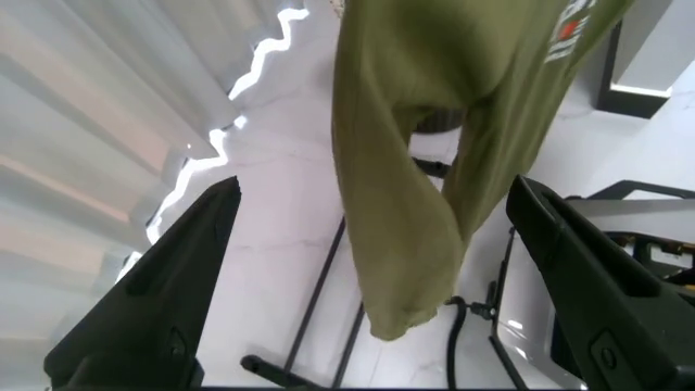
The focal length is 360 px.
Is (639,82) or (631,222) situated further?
(639,82)

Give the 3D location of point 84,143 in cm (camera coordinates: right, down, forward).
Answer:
(-71.0, -14.8, 94.5)

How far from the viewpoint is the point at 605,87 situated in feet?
3.380

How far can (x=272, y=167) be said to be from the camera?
1.253 metres

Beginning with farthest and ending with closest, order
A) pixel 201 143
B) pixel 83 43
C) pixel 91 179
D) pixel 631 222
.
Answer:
1. pixel 201 143
2. pixel 91 179
3. pixel 83 43
4. pixel 631 222

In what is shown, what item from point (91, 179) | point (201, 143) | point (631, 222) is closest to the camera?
point (631, 222)

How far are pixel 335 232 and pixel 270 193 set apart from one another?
276 millimetres

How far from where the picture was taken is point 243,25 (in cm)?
133.2

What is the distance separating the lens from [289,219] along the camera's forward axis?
115.2 cm

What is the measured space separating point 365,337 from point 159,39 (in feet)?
3.335

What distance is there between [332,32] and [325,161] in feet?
1.998

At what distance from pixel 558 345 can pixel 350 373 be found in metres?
0.504

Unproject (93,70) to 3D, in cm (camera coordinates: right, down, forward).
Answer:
(-65.9, -33.7, 91.0)

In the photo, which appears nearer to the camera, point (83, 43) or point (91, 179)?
point (83, 43)

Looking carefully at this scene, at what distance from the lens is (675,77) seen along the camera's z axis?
35.59 inches

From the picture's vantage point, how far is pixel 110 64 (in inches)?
36.47

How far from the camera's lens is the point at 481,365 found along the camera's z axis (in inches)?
34.07

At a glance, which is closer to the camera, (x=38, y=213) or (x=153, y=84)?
(x=38, y=213)

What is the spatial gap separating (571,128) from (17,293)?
1.615 metres

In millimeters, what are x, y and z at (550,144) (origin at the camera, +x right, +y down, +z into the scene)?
(615, -160, 1052)

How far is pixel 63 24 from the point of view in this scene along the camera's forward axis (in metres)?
0.816

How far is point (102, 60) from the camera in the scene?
0.912m

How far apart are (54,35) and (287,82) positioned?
747mm
